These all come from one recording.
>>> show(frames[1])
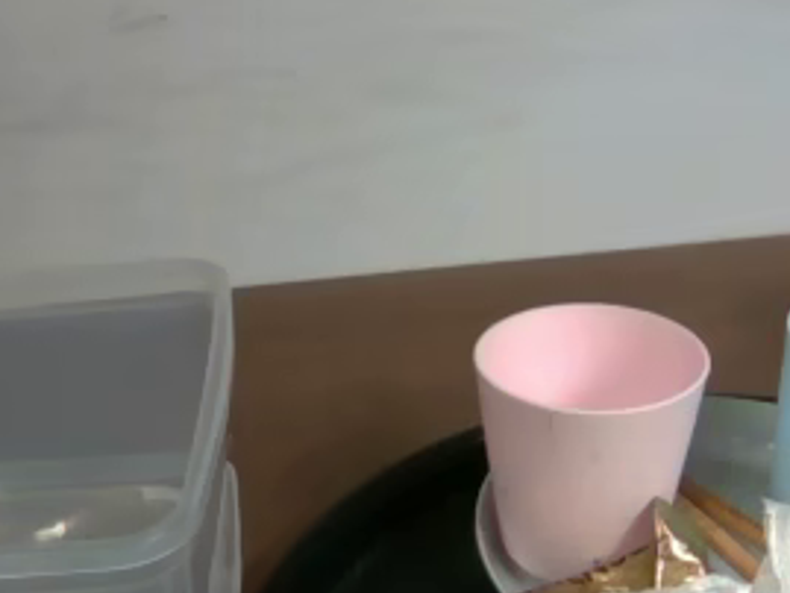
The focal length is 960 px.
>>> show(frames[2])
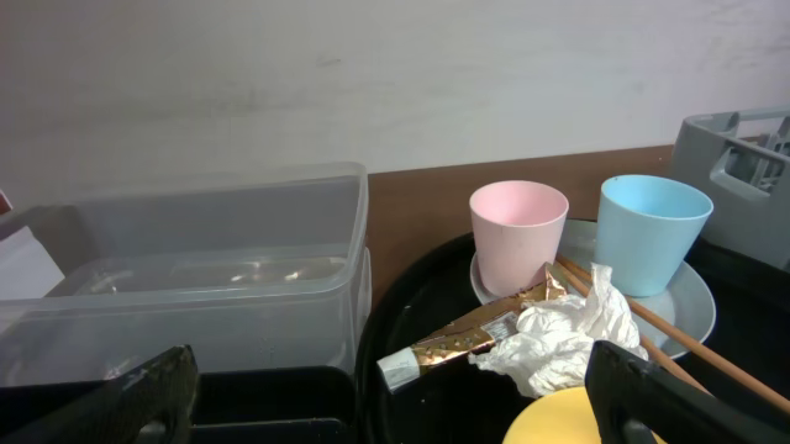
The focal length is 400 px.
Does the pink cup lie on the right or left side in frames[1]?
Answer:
Right
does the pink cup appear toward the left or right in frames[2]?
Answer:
Right
